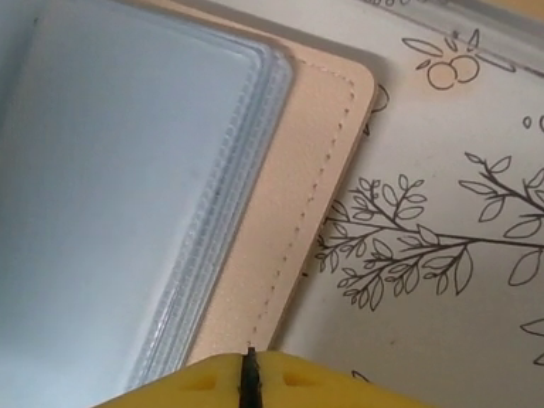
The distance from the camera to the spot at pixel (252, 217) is 0.105 m.
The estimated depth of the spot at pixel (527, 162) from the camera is 0.095 m.
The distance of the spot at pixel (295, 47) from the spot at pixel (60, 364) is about 0.081 m.
